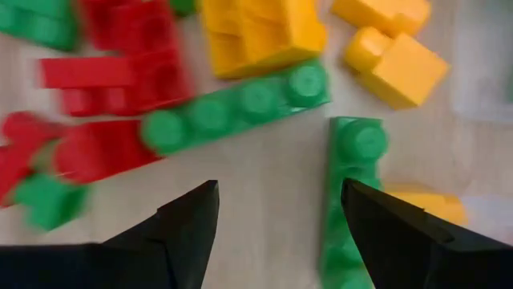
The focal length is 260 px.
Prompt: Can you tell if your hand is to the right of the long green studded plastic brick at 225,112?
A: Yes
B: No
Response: A

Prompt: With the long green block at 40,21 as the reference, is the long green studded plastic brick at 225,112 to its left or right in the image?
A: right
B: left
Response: A

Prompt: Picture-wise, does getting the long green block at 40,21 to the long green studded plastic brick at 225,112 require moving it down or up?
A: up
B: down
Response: B

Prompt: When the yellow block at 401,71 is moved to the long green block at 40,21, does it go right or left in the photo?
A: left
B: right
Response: A

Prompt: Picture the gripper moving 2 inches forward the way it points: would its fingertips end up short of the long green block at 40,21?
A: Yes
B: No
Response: A

